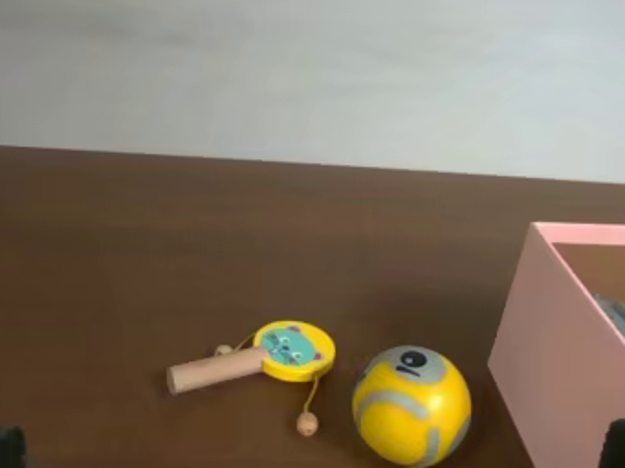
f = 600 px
[request] A gripper heading camera-left to come level with the lettered ball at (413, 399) halts here. Which error is this, stopped short or overshot?
[reply] overshot
[request] Compared with panning left, does panning the camera right carry more or less chance of the lettered ball blocking the middle of the view?
[reply] more
